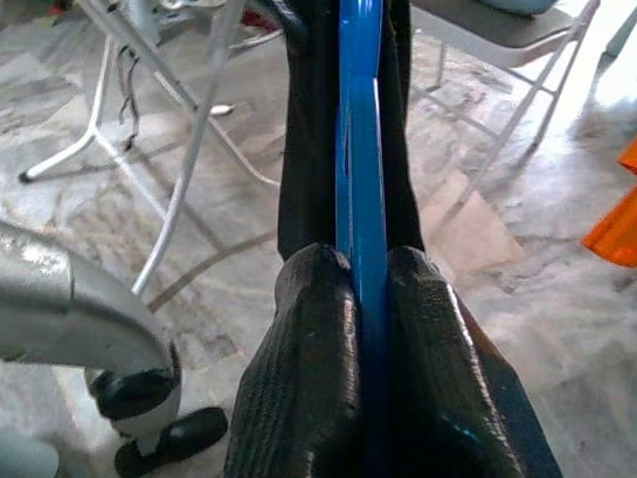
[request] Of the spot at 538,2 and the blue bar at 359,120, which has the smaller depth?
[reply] the blue bar at 359,120
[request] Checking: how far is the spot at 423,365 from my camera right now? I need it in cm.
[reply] 6.1 cm
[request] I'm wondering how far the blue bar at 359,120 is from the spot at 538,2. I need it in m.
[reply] 1.120 m
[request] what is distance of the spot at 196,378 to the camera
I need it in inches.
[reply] 33.8 in
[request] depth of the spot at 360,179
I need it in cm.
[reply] 8.7 cm
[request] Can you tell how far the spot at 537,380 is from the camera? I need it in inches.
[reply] 34.5 in
